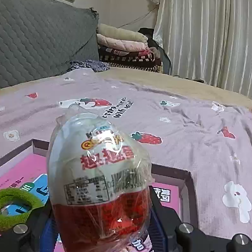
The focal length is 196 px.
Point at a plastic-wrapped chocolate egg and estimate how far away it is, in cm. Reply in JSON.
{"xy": [100, 188], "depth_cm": 7.6}
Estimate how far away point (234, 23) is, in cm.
181.0
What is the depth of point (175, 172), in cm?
30.7
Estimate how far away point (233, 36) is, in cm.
189.6
